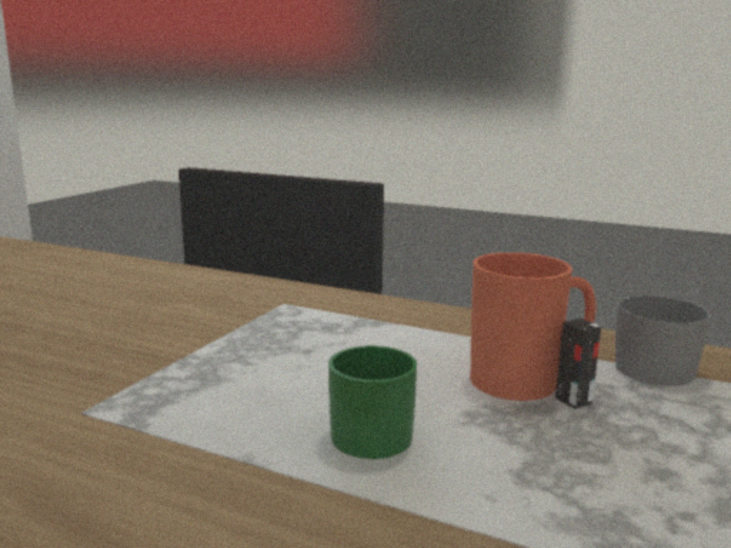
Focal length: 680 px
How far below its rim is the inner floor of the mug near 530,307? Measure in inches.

4.3 inches

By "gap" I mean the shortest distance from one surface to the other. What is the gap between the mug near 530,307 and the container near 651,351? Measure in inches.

1.1 inches

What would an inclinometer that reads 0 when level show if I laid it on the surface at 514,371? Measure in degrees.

88°

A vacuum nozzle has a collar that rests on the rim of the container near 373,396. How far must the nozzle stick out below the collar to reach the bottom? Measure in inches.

2.4 inches

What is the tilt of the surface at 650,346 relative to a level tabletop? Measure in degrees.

87°

